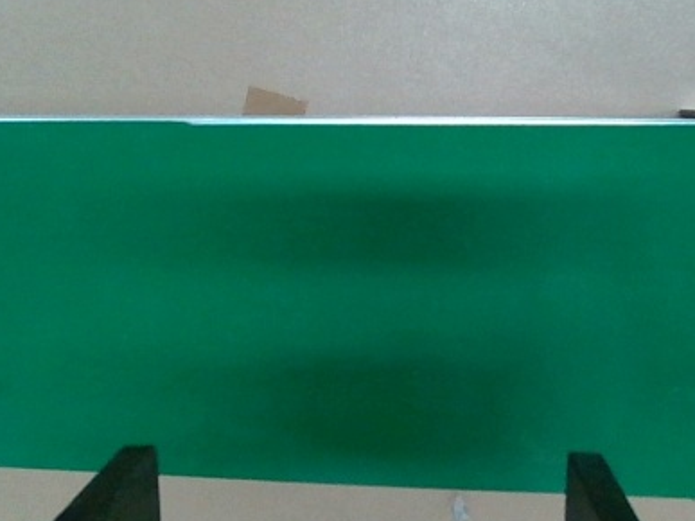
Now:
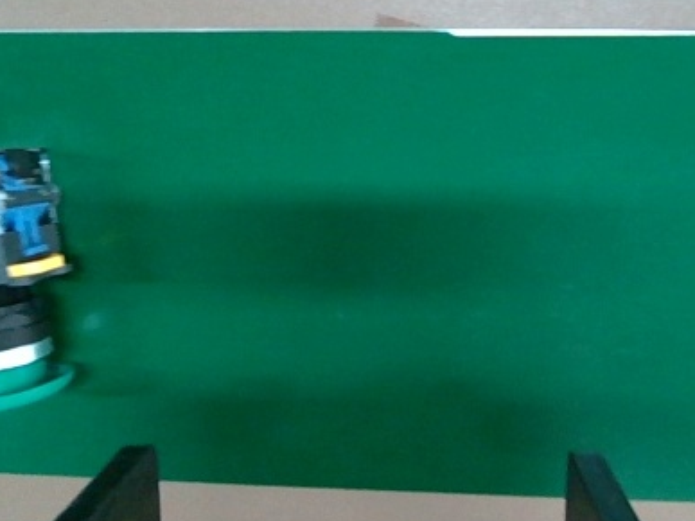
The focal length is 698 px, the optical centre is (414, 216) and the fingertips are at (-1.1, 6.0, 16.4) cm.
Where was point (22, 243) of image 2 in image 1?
out of view
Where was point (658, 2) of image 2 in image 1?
[479, 76]
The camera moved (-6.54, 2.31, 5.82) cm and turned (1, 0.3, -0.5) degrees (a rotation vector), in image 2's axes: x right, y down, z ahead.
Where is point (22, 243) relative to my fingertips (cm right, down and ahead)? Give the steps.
In image 1: out of view, so can't triangulate
Estimated depth: about 20.2 cm
Right of the camera: about -11.5 cm
Down from the camera: about 0.8 cm
Offset = (right, down, depth) - fingertips = (-11.5, 0.8, 20.2) - (-1.1, 6.0, 16.4) = (-10.4, -5.2, 3.8) cm
Between the fingers? no
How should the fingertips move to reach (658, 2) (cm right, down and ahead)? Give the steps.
In image 1: (479, 76)
Lens distortion: small
With the camera's turn undone = (479, 76) rotated by (-1, -0.3, 0.5) degrees = (476, 89)
Disparity in x = 476 - 658 = -182 px
Pixels from centre = 476 - 414 = 62 px
Depth = (focal length * move right - pixels from centre * move ahead) / disparity = (698 * (-6.54) - 62 * 5.82) / (-182) = (-4564.92 - 360.84) / (-182) = -4925.76 / (-182) = 27.1 cm
Right of the camera = (x - centre x) * depth / focal length = (658 - 414) * 27.1 / 698 = 9.5 cm
Down from the camera = (y - centre y) * depth / focal length = (2 - 216) * 27.1 / 698 = -8.3 cm
Offset = (right, down, depth) - fingertips = (9.5, -8.3, 27.1) - (-1.1, 6.0, 16.4) = (10.6, -14.3, 10.7) cm
Between the fingers? no
